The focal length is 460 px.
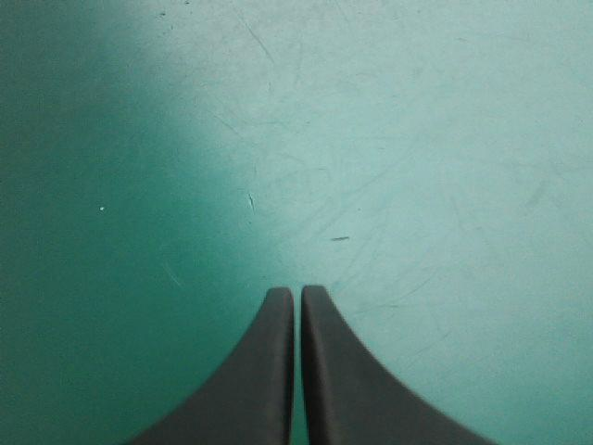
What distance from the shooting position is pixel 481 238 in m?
0.224

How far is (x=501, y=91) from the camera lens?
0.250m

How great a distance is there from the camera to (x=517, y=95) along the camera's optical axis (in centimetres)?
24.8

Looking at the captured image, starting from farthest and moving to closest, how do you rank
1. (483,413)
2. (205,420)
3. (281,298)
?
1. (483,413)
2. (281,298)
3. (205,420)

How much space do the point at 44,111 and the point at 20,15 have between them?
78mm

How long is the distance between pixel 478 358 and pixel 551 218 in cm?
7.7

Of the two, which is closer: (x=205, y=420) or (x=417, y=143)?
(x=205, y=420)

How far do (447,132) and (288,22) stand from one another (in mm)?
115

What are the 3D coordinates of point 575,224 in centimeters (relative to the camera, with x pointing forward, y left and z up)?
(22.2, -13.6, -1.2)

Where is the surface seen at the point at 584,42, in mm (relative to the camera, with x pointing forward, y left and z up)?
(255, -161, 87)

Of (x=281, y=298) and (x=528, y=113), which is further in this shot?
(x=528, y=113)

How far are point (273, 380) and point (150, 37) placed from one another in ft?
0.850

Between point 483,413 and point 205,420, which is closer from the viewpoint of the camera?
point 205,420

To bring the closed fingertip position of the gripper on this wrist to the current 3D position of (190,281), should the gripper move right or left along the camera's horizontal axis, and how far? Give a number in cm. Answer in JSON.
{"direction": "left", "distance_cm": 5.3}

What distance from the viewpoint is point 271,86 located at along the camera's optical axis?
0.264 m

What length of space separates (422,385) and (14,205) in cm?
22.8

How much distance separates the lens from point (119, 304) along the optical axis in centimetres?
22.8

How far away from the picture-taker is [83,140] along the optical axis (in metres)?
0.262

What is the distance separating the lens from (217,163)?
250 mm

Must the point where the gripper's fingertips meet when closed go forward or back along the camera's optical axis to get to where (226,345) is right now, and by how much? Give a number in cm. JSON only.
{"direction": "forward", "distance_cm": 9.7}

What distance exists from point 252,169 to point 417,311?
110 mm

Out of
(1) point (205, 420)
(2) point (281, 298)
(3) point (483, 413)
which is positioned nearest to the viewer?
(1) point (205, 420)

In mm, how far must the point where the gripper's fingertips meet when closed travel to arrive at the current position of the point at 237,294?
110

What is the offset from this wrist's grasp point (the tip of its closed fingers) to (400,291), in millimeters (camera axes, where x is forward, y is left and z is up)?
(99, -50, -12)

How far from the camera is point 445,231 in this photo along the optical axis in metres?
0.227

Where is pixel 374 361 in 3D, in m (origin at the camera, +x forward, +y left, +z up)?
(0.081, -0.015, -0.029)

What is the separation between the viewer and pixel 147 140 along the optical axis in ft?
0.848
